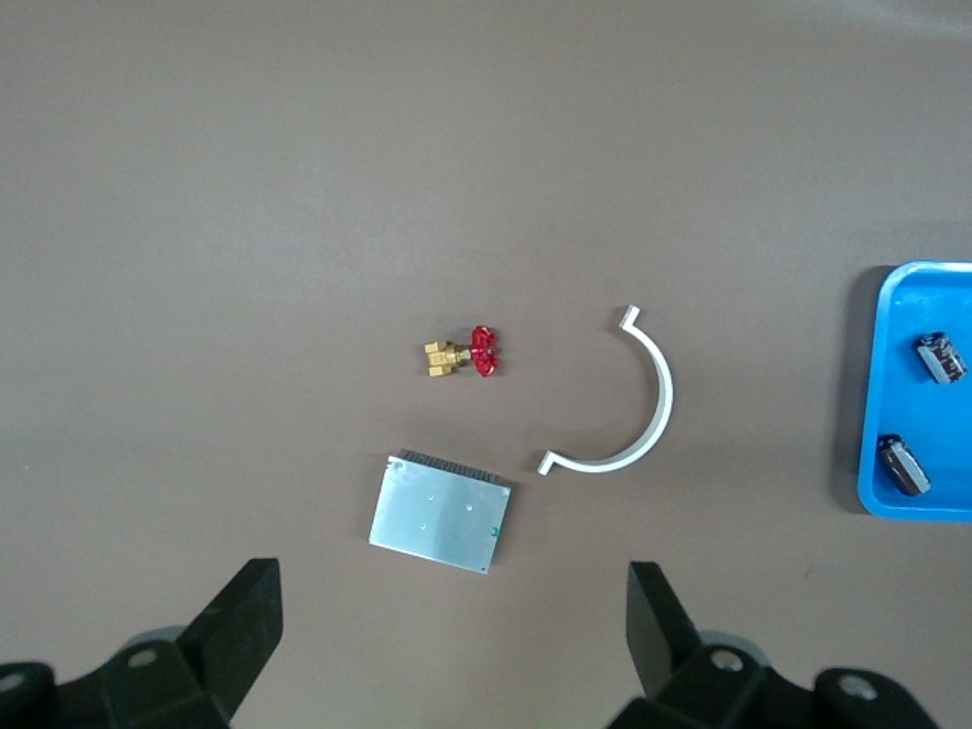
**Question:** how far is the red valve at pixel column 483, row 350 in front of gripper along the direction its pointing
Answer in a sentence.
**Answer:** To be level with the red valve at pixel column 483, row 350, the gripper must still advance 42.5 centimeters.

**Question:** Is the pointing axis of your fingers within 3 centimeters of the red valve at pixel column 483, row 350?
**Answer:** no

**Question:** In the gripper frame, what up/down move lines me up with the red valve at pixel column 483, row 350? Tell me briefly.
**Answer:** It's 4.6 centimeters up.

